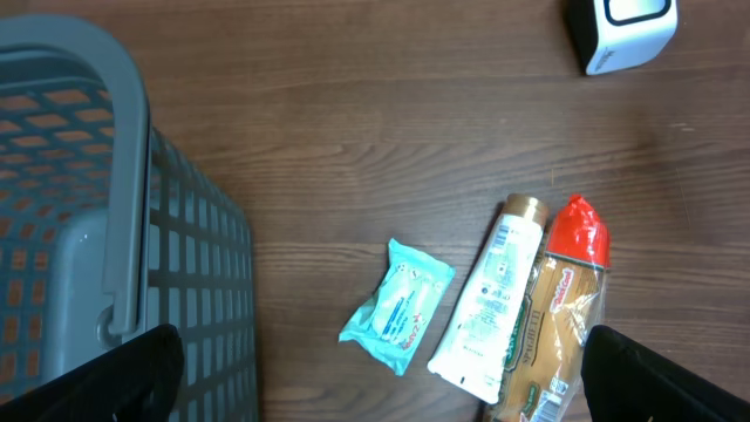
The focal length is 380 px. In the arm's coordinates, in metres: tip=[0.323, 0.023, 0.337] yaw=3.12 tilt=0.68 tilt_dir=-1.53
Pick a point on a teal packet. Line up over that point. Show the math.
Teal packet: pixel (387, 326)
Spot straight below the gripper: (388, 311)
Offset right in the image ≈ -0.001 m
Offset up in the image ≈ -0.015 m
Image right, in the arm's axes = (cos(yaw), sin(yaw)) = (cos(3.12), sin(3.12)) = (-1.000, 0.022)
Image up, in the arm's axes = (-sin(yaw), cos(yaw)) = (-0.022, -1.000)
Move = offset right · image right + offset up · image up = -0.001 · (-1.000, 0.022) + (-0.015) · (-0.022, -1.000) = (0.001, 0.015) m
Goal = tip + move = (0.323, 0.023) + (0.001, 0.015) = (0.324, 0.038) m
Length of the move = √(0.001² + 0.015²) = 0.015 m
Lined up before the move (within 0.02 m)? 0.015 < 0.02, so yes
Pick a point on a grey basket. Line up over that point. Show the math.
Grey basket: pixel (125, 261)
Spot straight below the gripper: (388, 311)
Offset right in the image ≈ -0.115 m
Offset up in the image ≈ 0.027 m
Image right, in the arm's axes = (cos(yaw), sin(yaw)) = (cos(3.12), sin(3.12)) = (-1.000, 0.022)
Image up, in the arm's axes = (-sin(yaw), cos(yaw)) = (-0.022, -1.000)
Move = offset right · image right + offset up · image up = -0.115 · (-1.000, 0.022) + 0.027 · (-0.022, -1.000) = (0.114, -0.030) m
Goal = tip + move = (0.323, 0.023) + (0.114, -0.030) = (0.437, -0.007) m
Length of the move = √(0.114² + (-0.030)²) = 0.118 m
Lined up before the move (within 0.02 m)? 0.118 ≥ 0.02, so no
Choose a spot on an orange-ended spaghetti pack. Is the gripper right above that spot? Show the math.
Orange-ended spaghetti pack: pixel (564, 298)
Spot straight below the gripper: (388, 311)
Offset right in the image ≈ 0.175 m
Offset up in the image ≈ 0.015 m
Image right, in the arm's axes = (cos(yaw), sin(yaw)) = (cos(3.12), sin(3.12)) = (-1.000, 0.022)
Image up, in the arm's axes = (-sin(yaw), cos(yaw)) = (-0.022, -1.000)
Move = offset right · image right + offset up · image up = 0.175 · (-1.000, 0.022) + 0.015 · (-0.022, -1.000) = (-0.175, -0.011) m
Goal = tip + move = (0.323, 0.023) + (-0.175, -0.011) = (0.148, 0.012) m
Length of the move = √((-0.175)² + (-0.011)²) = 0.175 m
Lined up (within 0.02 m)? 0.175 ≥ 0.02, so no
